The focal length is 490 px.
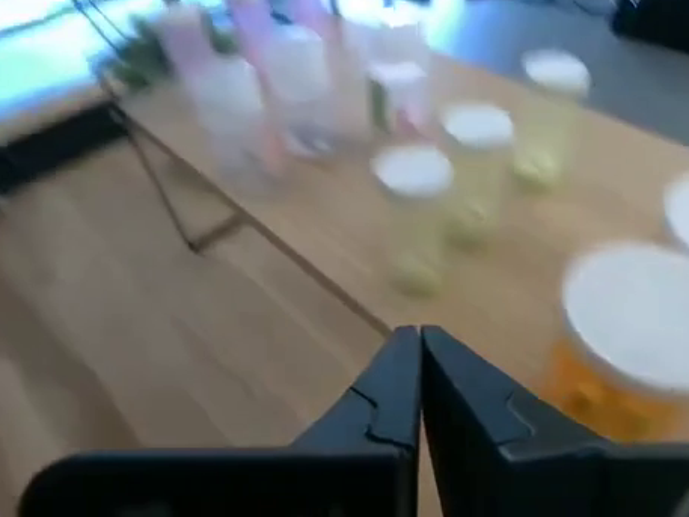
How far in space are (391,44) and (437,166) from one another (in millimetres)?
119

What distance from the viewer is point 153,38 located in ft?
1.485

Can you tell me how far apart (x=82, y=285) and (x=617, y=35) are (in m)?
2.664

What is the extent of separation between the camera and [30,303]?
17.04 inches

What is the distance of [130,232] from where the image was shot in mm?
480

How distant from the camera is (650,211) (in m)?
0.229

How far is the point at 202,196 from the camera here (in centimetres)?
50.6

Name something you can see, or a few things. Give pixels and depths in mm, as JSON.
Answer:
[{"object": "white-capped orange bottles", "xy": [664, 336], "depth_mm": 113}]

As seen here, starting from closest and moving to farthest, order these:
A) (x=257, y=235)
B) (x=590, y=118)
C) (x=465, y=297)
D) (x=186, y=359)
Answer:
(x=465, y=297)
(x=590, y=118)
(x=186, y=359)
(x=257, y=235)

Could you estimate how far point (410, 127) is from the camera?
293 mm

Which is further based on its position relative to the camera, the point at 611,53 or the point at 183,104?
the point at 611,53

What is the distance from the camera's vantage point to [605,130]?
0.895 feet

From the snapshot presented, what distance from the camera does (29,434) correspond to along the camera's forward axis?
1.149 feet

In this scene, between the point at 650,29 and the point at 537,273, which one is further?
the point at 650,29

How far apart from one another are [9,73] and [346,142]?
0.674m

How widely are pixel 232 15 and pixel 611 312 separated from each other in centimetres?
29.7

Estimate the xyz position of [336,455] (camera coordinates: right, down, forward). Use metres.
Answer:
(0.000, 0.014, 0.035)

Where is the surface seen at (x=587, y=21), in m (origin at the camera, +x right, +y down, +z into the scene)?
(1.243, -1.212, 2.410)
